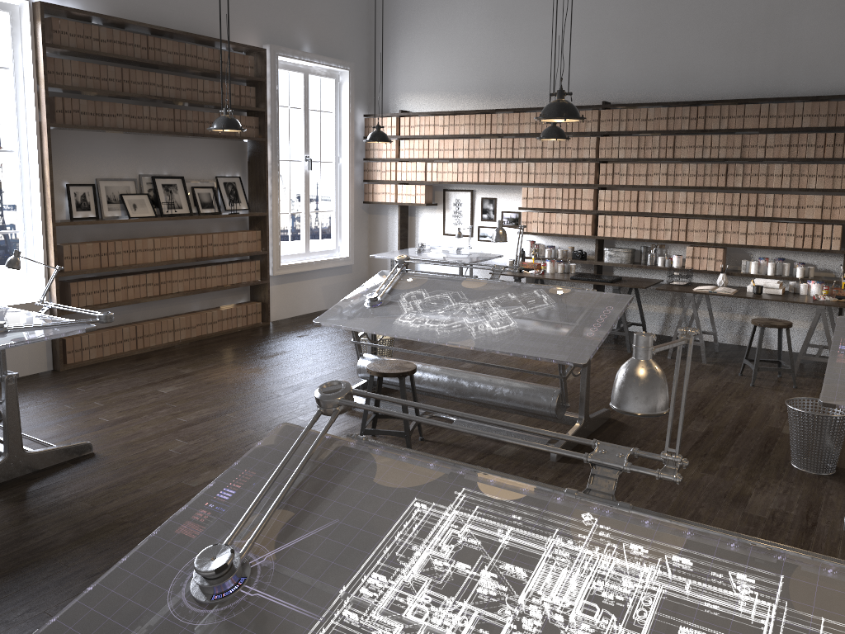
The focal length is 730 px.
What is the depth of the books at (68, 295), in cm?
634.0
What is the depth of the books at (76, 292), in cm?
640.0
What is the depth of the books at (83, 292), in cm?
646.2
